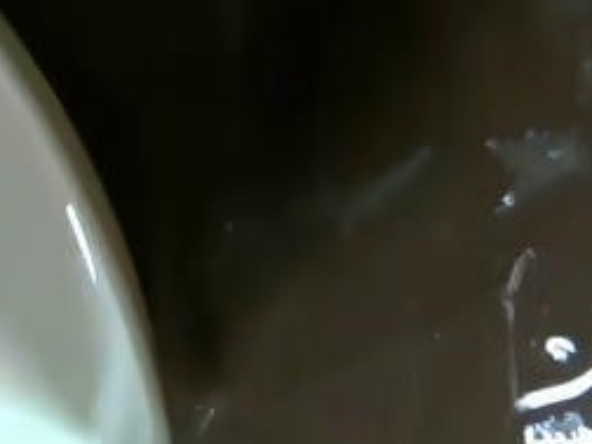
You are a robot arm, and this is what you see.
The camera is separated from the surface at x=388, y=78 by 8.5 cm.
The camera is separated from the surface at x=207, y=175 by 9.3 cm.
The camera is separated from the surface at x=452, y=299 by 9.6 cm.
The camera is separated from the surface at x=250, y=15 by 8.3 cm.
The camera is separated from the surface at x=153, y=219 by 9.7 cm.
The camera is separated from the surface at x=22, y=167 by 8.9 cm.
